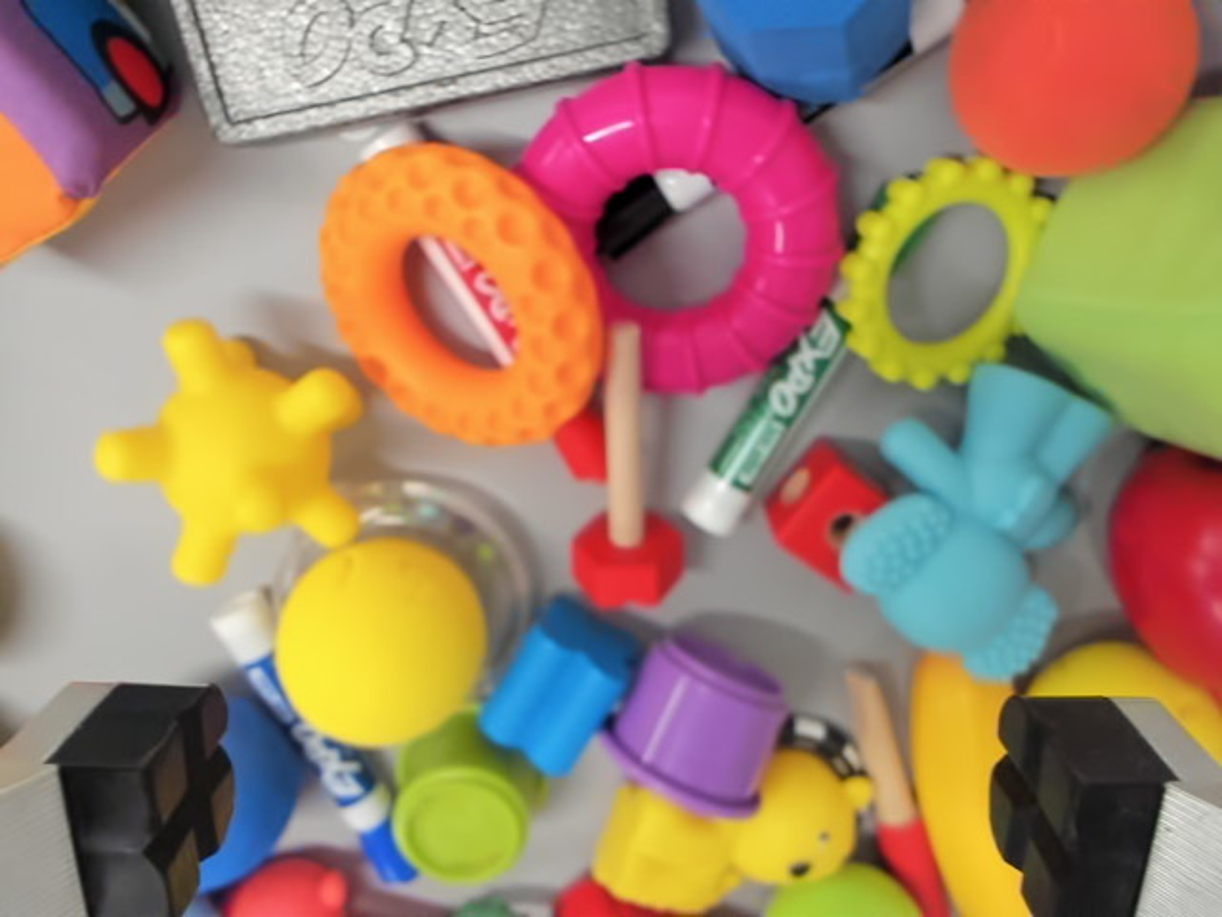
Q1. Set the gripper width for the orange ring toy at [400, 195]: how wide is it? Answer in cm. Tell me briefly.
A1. Around 8.8 cm across.

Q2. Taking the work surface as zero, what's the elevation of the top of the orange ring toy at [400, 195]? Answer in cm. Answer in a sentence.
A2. It reaches 5.2 cm.

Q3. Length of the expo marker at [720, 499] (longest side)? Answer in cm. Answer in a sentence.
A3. My estimate is 7.9 cm.

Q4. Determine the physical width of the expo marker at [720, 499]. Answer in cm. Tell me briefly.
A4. Around 1.7 cm, I'd say.

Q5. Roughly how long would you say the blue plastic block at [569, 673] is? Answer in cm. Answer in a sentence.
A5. It's about 4.9 cm long.

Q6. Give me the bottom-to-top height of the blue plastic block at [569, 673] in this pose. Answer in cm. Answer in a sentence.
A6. I'd say 3.5 cm.

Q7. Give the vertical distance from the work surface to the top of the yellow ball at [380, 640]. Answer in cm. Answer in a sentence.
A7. Its top is 6.1 cm up.

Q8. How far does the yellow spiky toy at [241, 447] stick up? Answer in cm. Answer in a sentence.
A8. I'd say 5.9 cm.

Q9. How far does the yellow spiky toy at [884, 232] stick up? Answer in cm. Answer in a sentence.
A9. It stands 2.8 cm high.

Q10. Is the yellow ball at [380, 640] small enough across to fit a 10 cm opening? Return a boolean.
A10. True

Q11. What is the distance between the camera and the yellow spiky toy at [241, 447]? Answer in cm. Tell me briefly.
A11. 26.6 cm or so.

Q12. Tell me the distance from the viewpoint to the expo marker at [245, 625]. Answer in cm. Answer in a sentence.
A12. That's 32.2 cm.

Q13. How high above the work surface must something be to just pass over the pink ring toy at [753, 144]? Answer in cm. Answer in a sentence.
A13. It reaches 4.1 cm.

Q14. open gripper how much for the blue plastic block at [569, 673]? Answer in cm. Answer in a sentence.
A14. I'd say 3.4 cm.

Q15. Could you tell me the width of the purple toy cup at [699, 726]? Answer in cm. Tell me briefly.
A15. Approximately 4.7 cm.

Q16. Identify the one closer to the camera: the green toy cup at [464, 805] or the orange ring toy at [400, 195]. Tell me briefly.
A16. The orange ring toy, by the look of it.

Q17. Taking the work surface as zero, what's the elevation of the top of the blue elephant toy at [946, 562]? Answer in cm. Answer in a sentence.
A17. Its top is 4.2 cm up.

